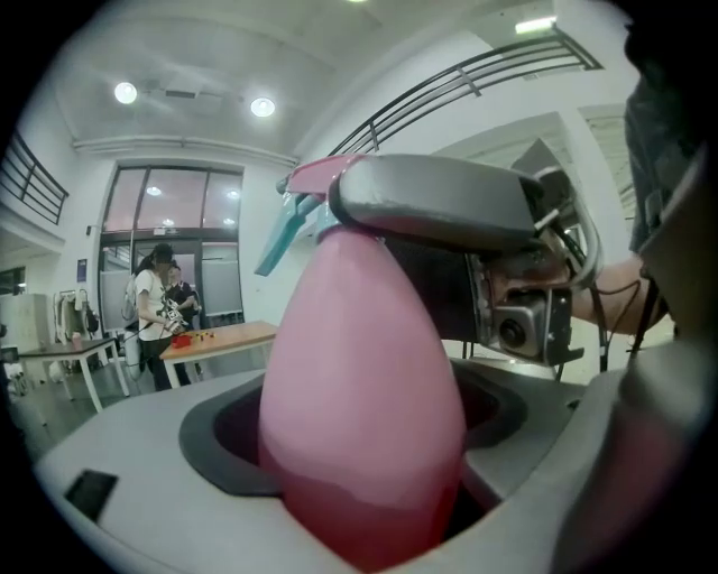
Q: How far does the camera sit from the spot at pixel 296,272? Tell me briefly.
A: I'd say 6.6 ft.
Q: For this image, determine the depth of the spot at pixel 265,279. Tell me briefly.
A: 6.6 ft or so.
Q: What's the distance between the spot at pixel 296,272 and the spot at pixel 265,279? Tell me briefly.
A: Best guess: 1.5 ft.
